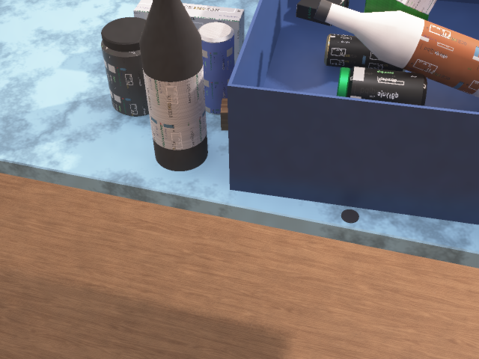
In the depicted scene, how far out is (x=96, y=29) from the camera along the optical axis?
1.10m

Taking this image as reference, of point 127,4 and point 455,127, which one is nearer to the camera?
point 455,127

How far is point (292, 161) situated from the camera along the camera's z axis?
2.432 feet

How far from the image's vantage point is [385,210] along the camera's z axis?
0.77 meters

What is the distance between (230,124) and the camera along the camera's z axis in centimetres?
71.9

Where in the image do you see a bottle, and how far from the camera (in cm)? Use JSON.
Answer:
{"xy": [412, 44], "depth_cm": 84.5}

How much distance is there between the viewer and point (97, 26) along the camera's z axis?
1.11 m

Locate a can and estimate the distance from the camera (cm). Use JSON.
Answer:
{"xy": [216, 63], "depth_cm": 84.7}

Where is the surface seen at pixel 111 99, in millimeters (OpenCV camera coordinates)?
(-197, -124, 913)

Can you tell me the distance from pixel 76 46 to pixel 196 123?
40.2 cm

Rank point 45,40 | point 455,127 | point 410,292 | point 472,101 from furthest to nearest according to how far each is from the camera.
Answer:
point 410,292 > point 45,40 > point 472,101 > point 455,127

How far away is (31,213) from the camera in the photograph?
205.8 cm

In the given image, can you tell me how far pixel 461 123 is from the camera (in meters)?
0.65

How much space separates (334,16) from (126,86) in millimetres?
322

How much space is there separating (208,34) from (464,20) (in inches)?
21.84

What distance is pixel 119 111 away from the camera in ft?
2.99

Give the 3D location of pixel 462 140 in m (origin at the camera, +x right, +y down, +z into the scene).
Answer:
(0.252, -0.044, 0.667)

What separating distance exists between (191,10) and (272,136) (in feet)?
1.21

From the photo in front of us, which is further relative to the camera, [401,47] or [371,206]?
[401,47]
